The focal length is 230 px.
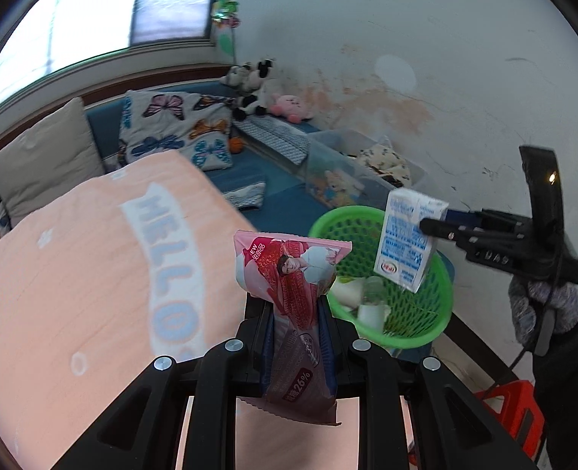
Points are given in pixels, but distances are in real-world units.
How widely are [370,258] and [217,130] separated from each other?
39.07 inches

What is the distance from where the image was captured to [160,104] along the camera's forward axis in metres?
0.853

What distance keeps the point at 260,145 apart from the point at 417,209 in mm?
1073

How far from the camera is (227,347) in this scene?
2.84 inches

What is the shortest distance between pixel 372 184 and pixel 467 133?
1.489ft

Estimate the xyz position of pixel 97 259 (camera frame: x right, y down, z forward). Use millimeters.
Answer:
(-279, 32, 253)

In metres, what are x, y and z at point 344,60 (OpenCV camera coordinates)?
(0.251, -0.815, 0.841)

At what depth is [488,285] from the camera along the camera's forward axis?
73.3 centimetres

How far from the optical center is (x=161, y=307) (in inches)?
9.23

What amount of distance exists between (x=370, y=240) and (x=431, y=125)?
0.637 m

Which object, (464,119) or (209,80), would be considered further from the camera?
(209,80)

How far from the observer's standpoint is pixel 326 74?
947mm

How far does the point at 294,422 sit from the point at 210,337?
12.5cm

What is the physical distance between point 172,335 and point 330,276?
20.1 centimetres

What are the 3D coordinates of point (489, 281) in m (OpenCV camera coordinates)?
(0.878, 0.196, 0.727)

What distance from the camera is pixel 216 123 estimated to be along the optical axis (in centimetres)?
106.7

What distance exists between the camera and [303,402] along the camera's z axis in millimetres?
79

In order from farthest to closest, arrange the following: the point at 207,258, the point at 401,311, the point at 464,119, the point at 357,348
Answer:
the point at 464,119 > the point at 401,311 > the point at 207,258 > the point at 357,348

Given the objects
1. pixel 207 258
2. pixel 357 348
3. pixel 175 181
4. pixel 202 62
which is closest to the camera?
pixel 357 348

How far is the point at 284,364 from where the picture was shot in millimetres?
86

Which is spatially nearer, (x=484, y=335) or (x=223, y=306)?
(x=223, y=306)

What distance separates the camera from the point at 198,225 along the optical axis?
1.102ft

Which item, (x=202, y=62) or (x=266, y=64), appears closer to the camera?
(x=266, y=64)
